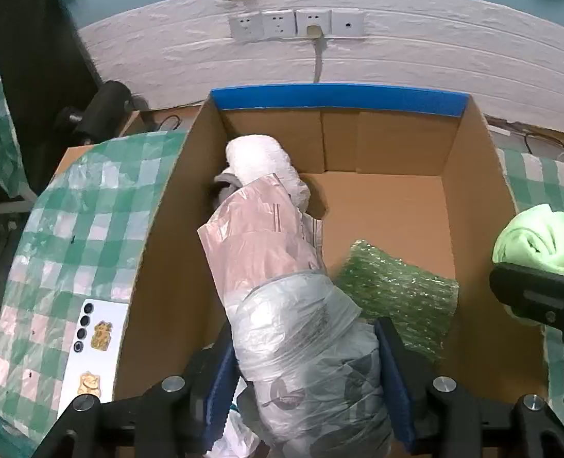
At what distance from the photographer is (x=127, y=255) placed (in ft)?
1.06

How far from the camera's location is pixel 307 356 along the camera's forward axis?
87 millimetres

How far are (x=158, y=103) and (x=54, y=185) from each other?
0.71 metres

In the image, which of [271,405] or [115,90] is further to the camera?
[115,90]

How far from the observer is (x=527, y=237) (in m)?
0.10

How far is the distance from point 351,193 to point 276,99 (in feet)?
0.40

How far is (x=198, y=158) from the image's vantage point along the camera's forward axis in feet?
0.80

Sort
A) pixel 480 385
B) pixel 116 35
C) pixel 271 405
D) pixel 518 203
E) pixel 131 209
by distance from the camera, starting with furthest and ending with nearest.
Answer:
pixel 116 35 > pixel 131 209 > pixel 518 203 > pixel 480 385 > pixel 271 405

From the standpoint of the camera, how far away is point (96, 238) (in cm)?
34.1

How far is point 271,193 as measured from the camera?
0.409 ft

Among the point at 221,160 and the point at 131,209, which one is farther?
the point at 131,209

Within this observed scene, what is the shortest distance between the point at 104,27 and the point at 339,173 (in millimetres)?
889

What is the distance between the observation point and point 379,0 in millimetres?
583

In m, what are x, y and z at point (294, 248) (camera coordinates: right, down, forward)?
(0.004, 0.007, 0.109)

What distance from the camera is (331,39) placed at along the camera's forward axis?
0.71 meters

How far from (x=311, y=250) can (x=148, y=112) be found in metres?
1.09

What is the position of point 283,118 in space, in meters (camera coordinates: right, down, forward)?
(0.000, -0.099, 0.273)

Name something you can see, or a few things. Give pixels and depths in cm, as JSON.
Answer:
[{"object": "cardboard box", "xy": [474, 214], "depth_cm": 21.9}]
